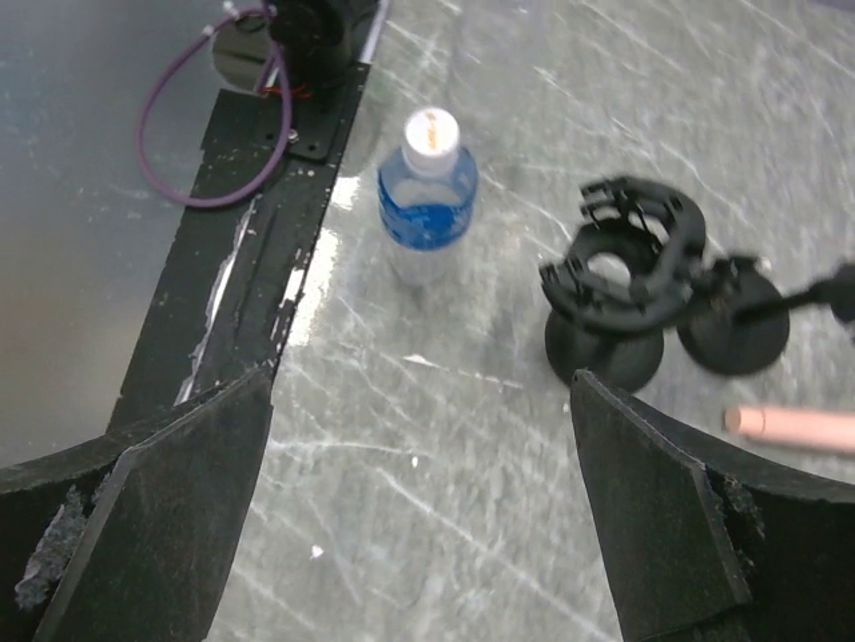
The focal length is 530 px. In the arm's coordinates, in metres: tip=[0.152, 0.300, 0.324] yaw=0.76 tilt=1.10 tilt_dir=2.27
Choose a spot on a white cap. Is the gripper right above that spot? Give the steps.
White cap: at (432, 133)
Spot straight below the gripper: (392, 417)
Offset right in the picture ~ 0.013 m
Offset up in the picture ~ 0.142 m
Picture right, in the arm's axes = (cos(yaw), sin(yaw)) = (cos(0.76), sin(0.76)) = (0.725, 0.689)
Picture up, in the arm's axes = (-sin(yaw), cos(yaw)) = (-0.689, 0.725)
Move = offset right * picture right + offset up * picture up = 0.013 * (0.725, 0.689) + 0.142 * (-0.689, 0.725) = (-0.088, 0.112) m
New position = tip + move = (0.152, 0.300) + (-0.088, 0.112) = (0.064, 0.412) m
Length of the move = sqrt((-0.088)**2 + 0.112**2) = 0.142 m
Lined up (within 0.02 m)? 0.142 >= 0.02, so no
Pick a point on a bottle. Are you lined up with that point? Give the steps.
Bottle: at (429, 177)
Spot straight below the gripper: (392, 417)
Offset right in the picture ~ 0.013 m
Offset up in the picture ~ 0.126 m
Picture right, in the arm's axes = (cos(yaw), sin(yaw)) = (cos(0.76), sin(0.76)) = (0.725, 0.689)
Picture up, in the arm's axes = (-sin(yaw), cos(yaw)) = (-0.689, 0.725)
Move = offset right * picture right + offset up * picture up = 0.013 * (0.725, 0.689) + 0.126 * (-0.689, 0.725) = (-0.077, 0.100) m
New position = tip + move = (0.152, 0.300) + (-0.077, 0.100) = (0.075, 0.400) m
Length of the move = sqrt((-0.077)**2 + 0.100**2) = 0.126 m
Lined up (within 0.02 m)? 0.126 >= 0.02, so no
